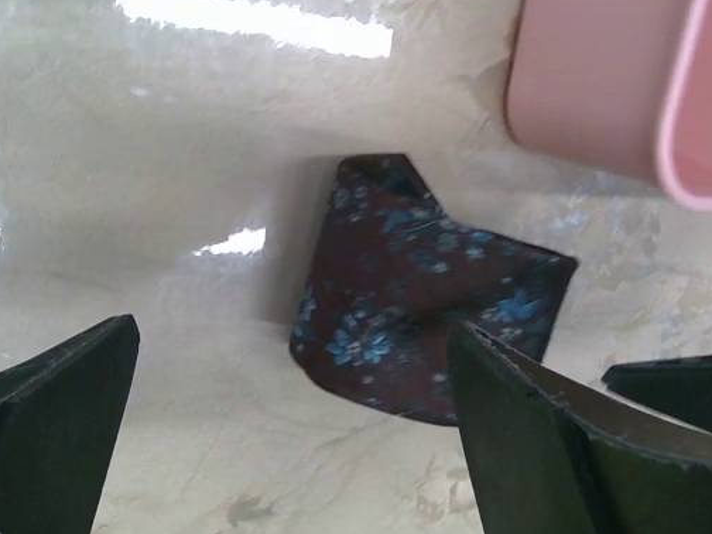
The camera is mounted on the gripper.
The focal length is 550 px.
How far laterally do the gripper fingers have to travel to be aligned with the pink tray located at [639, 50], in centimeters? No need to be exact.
11 cm right
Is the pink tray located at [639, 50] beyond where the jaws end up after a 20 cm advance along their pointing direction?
nope
